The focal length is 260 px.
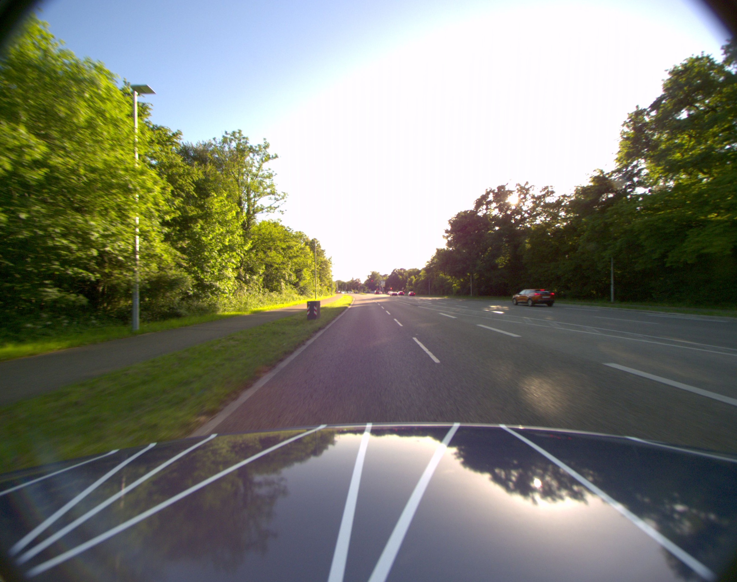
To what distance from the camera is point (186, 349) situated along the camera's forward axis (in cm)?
779

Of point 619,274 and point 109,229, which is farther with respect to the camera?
point 619,274

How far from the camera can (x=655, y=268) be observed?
68.7 ft

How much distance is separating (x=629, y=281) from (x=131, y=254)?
3526 cm

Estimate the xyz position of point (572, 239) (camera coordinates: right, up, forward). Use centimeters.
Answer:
(2268, 601, 2892)

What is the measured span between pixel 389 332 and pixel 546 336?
551 cm

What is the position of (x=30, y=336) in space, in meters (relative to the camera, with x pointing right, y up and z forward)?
(-9.17, -1.15, 6.98)

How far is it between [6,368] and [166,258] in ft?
17.9

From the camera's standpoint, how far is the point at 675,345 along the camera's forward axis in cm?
713

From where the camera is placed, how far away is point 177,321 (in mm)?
12181

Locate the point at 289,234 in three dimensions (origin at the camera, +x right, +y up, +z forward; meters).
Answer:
(-8.54, 6.30, 27.49)

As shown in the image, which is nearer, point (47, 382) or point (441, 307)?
point (47, 382)

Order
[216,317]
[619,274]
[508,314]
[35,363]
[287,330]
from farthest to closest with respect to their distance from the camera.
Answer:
1. [619,274]
2. [508,314]
3. [216,317]
4. [287,330]
5. [35,363]

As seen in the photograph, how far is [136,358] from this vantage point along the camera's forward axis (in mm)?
6641

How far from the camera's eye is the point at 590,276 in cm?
2592

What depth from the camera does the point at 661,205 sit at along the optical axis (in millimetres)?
16485

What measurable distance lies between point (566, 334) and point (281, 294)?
25852 mm

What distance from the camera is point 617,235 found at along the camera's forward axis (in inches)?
1050

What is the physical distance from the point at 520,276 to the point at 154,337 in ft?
145

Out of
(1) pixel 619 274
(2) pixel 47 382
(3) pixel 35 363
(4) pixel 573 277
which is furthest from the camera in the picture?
(4) pixel 573 277

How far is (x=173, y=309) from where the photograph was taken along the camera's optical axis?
40.6 ft

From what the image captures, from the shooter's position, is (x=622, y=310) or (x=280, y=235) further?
(x=280, y=235)

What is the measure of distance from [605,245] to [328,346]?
93.4 ft
